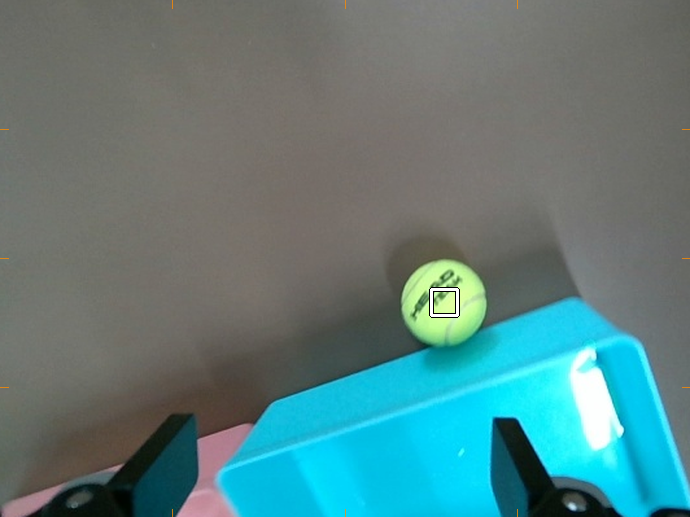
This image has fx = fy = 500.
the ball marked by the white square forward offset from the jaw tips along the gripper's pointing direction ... 21 cm.
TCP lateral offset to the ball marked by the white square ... 6 cm to the right.
